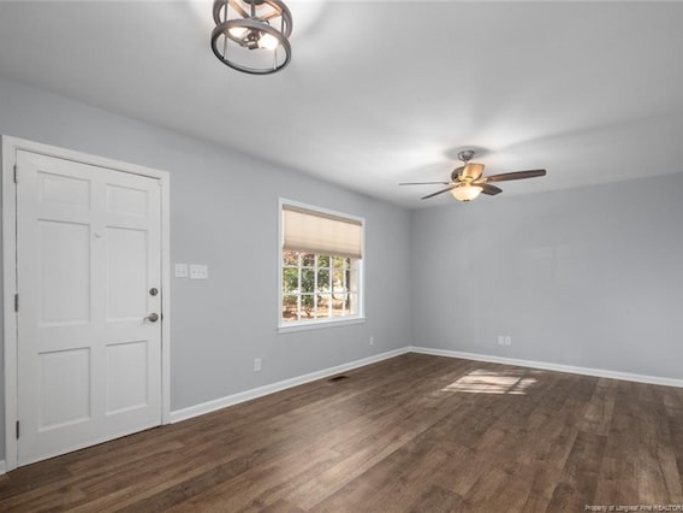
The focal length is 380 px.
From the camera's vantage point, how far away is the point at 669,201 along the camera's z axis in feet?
15.8

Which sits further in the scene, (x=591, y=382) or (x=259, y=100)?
(x=591, y=382)

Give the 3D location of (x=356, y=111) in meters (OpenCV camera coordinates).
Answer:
(0.12, -1.14, 3.02)

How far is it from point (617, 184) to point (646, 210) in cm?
46

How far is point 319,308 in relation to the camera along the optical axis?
5137 millimetres

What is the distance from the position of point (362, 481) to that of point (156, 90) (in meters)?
2.97

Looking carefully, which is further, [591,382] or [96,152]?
[591,382]

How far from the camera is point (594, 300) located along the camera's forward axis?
5225mm

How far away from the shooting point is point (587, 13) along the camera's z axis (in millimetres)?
1947

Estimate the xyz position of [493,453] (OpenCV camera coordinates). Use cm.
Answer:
(111, 143, 284)

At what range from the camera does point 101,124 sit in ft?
9.67

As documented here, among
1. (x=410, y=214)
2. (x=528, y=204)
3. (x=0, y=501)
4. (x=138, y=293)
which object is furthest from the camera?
(x=410, y=214)

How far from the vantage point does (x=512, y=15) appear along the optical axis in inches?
76.9

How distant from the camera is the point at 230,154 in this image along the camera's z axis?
3.87 meters

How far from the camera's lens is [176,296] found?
3376mm

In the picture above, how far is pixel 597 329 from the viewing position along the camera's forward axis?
5.19 meters

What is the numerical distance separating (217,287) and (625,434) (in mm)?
3780

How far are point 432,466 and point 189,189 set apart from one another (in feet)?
9.88

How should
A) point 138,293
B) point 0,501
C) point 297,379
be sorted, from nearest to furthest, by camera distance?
point 0,501
point 138,293
point 297,379

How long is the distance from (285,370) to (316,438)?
147cm

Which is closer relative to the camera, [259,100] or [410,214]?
[259,100]

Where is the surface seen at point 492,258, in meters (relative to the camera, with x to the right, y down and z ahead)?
(2.35, 0.03, 6.07)

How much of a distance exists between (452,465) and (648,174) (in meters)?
4.40
